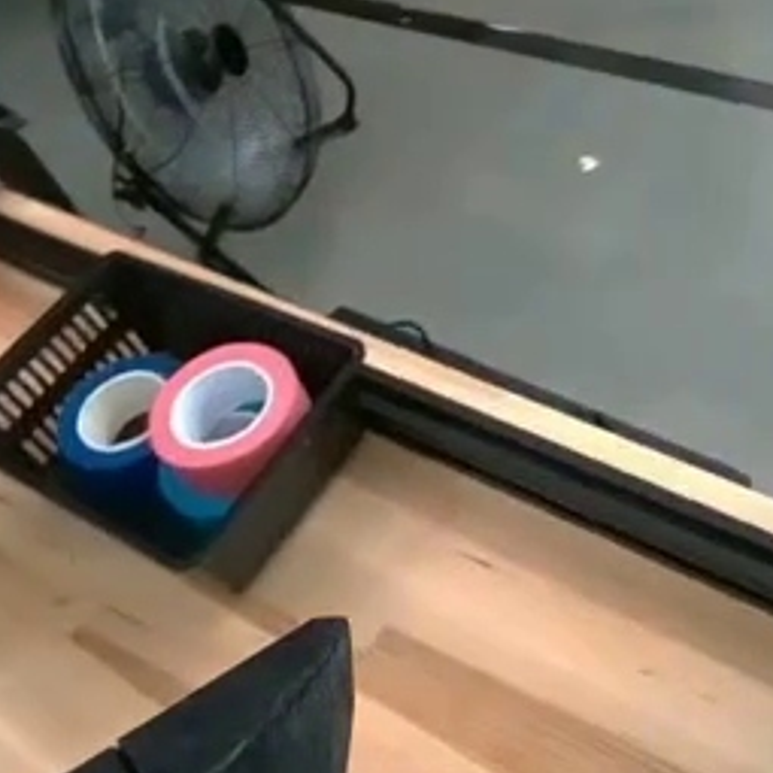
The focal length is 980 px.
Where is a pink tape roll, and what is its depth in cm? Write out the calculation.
Pixel: (231, 407)
Endpoints: (180, 472), (273, 348)
Size in pixels = √((273 - 180)² + (472 - 348)²) = 155 px
True size ≈ 6.2 cm
Distance from the camera = focal length · true size / size in pixels = 980 · 6.2 / 155 = 39.2 cm
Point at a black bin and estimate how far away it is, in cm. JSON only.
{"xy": [137, 307], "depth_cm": 45.9}
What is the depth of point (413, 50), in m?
2.154
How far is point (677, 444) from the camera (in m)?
1.439
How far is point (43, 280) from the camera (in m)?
0.531
